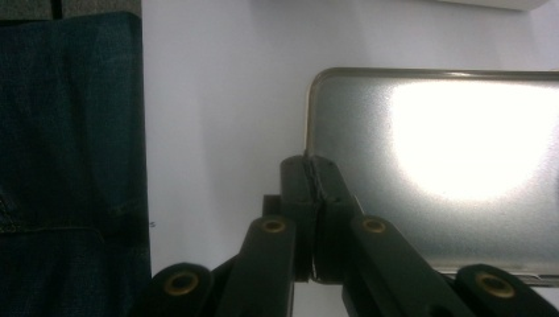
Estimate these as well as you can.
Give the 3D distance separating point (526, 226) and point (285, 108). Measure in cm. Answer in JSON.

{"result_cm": 15.5}

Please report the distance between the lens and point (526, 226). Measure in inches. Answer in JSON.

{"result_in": 6.0}

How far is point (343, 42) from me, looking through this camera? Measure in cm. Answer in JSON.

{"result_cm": 22.5}

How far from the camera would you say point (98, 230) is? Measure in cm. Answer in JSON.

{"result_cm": 22.0}

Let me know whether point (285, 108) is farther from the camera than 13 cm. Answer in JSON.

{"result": true}

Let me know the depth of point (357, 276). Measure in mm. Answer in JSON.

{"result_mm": 68}

